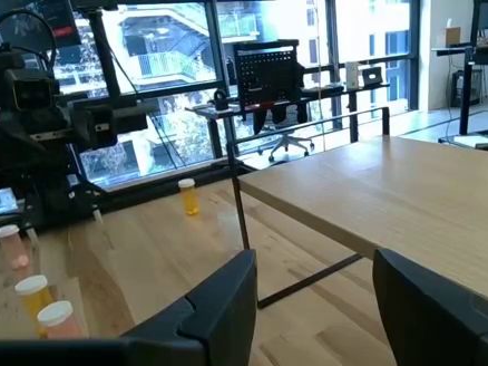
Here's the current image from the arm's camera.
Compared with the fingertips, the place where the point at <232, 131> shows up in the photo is higher.
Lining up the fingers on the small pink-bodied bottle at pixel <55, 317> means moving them 208 millimeters left and 144 millimeters down.
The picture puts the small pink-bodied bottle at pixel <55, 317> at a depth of 304 millimeters.
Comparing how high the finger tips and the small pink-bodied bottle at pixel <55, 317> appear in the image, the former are higher.
